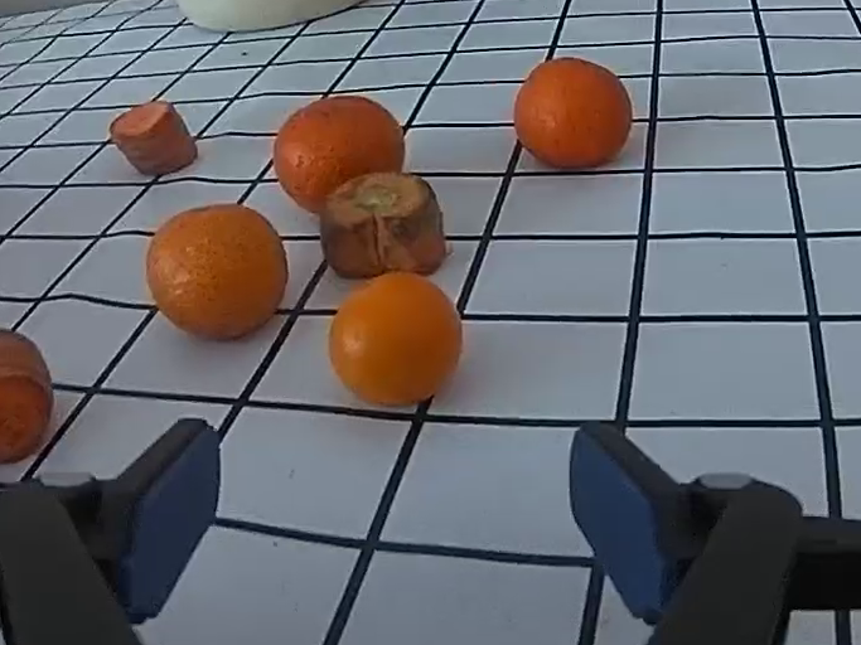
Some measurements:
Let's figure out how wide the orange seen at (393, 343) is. 0.031 m
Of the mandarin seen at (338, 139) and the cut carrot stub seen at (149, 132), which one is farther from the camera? the cut carrot stub
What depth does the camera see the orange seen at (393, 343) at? 0.212 m
